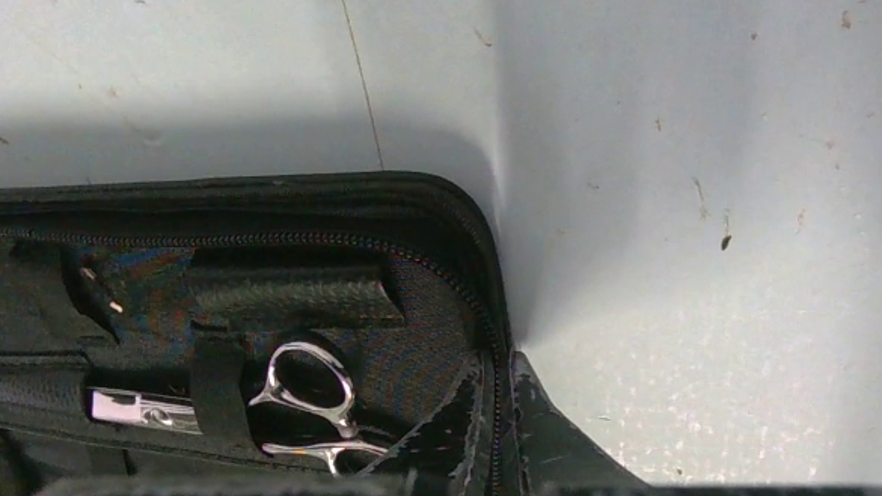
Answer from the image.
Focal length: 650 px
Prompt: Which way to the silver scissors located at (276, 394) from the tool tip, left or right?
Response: Left.

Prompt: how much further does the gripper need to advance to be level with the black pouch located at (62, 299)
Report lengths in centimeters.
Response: 3.1 centimeters.

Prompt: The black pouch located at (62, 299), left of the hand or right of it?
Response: Left.

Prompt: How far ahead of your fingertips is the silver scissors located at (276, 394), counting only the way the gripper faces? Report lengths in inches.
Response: 0.2 inches.

